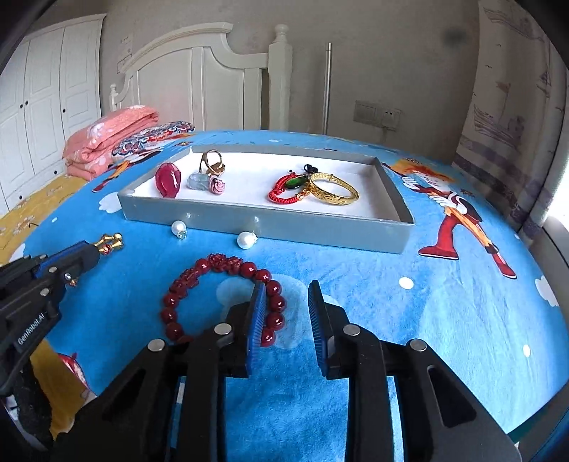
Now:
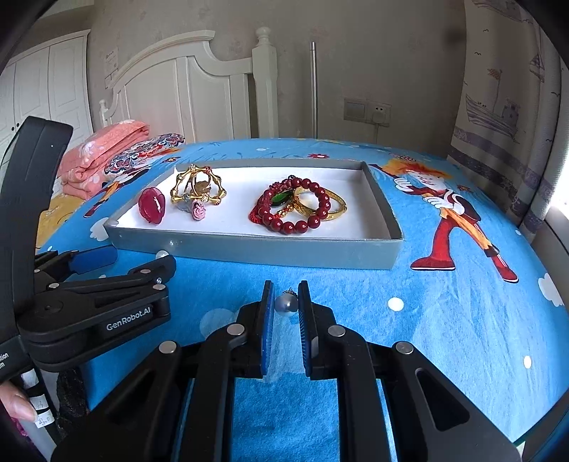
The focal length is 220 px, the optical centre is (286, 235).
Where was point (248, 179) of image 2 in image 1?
[263, 164]
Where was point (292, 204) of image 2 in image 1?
[308, 188]
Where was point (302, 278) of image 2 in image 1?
[318, 254]
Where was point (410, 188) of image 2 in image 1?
[416, 187]
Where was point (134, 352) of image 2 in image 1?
[143, 318]
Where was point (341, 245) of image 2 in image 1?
[358, 223]
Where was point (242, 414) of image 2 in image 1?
[260, 381]
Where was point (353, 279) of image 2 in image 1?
[367, 259]
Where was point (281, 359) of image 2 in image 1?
[300, 326]
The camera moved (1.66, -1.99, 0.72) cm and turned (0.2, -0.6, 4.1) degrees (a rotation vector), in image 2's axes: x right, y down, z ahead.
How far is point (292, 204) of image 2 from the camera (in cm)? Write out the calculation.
Match in image 1: (308, 188)
Lens distortion: small
With the camera's turn undone = (308, 188) rotated by (-0.2, 0.6, -4.1) degrees = (307, 187)
Disparity in y = 187 - 204 = -17 px
Pixels from centre = 187 - 235 = -48 px
Depth = (focal length × move down - pixels from centre × move ahead) / disparity = (220 × (-1.99) - (-48) × 0.72) / (-17) = (-437.8 - (-34.56)) / (-17) = -403.24 / (-17) = 23.7 cm
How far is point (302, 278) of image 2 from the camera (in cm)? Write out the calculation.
Match in image 1: (318, 254)
Lens distortion: small
With the camera's turn undone = (318, 254) rotated by (-0.2, 0.6, -4.1) degrees = (322, 252)
Disparity in y = 252 - 278 = -26 px
Pixels from centre = 252 - 235 = 17 px
Depth = (focal length × move down - pixels from centre × move ahead) / disparity = (220 × (-1.99) - 17 × 0.72) / (-26) = (-437.8 - 12.24) / (-26) = -450.04 / (-26) = 17.3 cm
